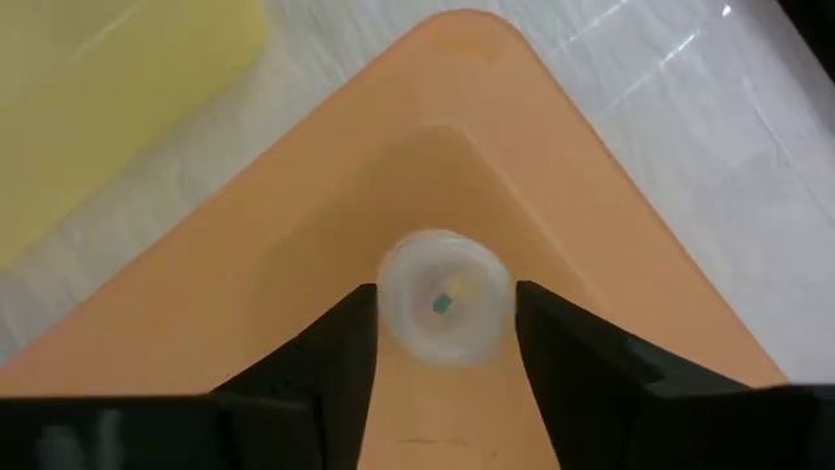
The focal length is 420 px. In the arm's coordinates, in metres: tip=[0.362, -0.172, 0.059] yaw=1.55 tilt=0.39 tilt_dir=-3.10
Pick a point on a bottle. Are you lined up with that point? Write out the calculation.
Bottle: at (441, 310)
Spot straight below the gripper: (449, 291)
Offset right in the picture ≈ -0.003 m
Offset up in the picture ≈ -0.006 m
Picture right, in the arm's axes = (cos(yaw), sin(yaw)) = (cos(1.55), sin(1.55)) = (0.021, 1.000)
Picture up, in the arm's axes = (-sin(yaw), cos(yaw)) = (-1.000, 0.021)
Move = offset right × picture right + offset up × picture up = -0.003 × (0.021, 1.000) + (-0.006) × (-1.000, 0.021) = (0.006, -0.003) m
Target = tip + move = (0.362, -0.172) + (0.006, -0.003) = (0.368, -0.175) m
Length of the move = √(0.006² + (-0.003)²) = 0.007 m
Lined up (within 0.02 m)? 0.007 < 0.02, so yes
